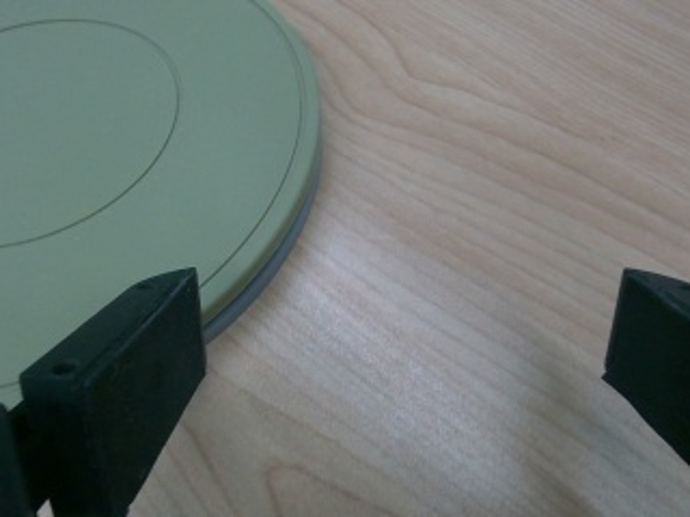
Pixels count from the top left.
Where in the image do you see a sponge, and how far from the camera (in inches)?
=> I don't see a sponge.
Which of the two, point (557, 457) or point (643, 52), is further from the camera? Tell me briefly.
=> point (643, 52)
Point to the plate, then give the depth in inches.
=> (72, 162), 5.2 inches
